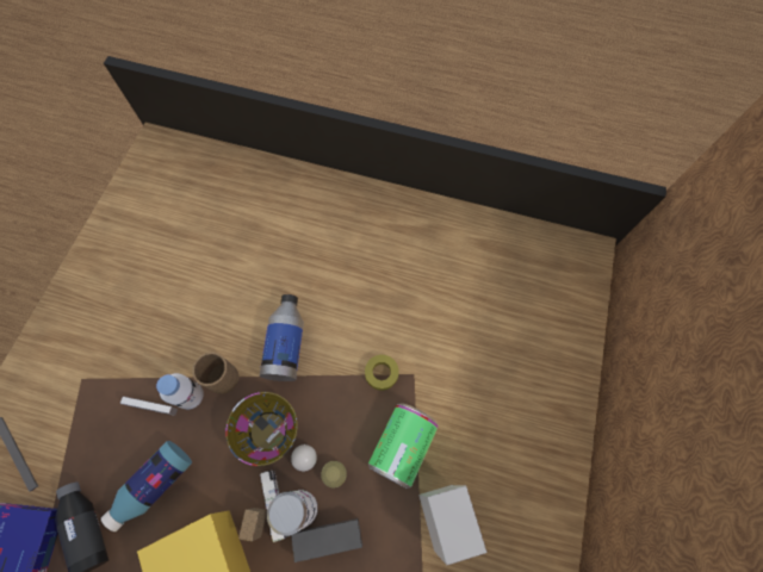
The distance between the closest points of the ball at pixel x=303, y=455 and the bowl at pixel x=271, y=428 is 1.2 centimetres.
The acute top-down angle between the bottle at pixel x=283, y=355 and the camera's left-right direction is 86 deg.
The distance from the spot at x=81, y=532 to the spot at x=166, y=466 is 14.2 centimetres.
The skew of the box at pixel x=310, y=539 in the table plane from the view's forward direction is 77 deg.
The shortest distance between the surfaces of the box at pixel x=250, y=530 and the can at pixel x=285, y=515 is 2.6 centimetres.
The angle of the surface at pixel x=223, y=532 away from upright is 0 deg.
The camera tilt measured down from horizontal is 68 deg.
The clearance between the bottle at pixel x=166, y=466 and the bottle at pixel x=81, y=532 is 1.2 centimetres.
